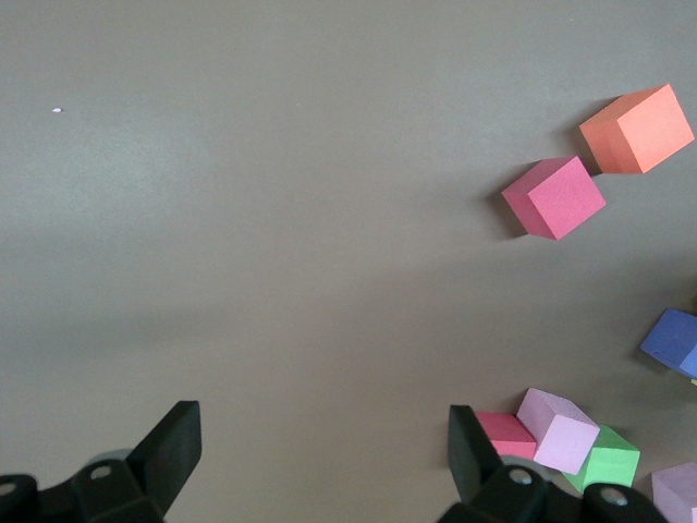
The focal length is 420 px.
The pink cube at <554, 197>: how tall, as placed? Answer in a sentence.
Its top is 5.9 cm up.
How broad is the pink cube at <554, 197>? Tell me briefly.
roughly 7.9 cm
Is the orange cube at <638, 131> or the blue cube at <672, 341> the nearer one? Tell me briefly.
The orange cube, it seems.
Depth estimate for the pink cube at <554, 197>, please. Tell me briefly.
41.1 cm or so.
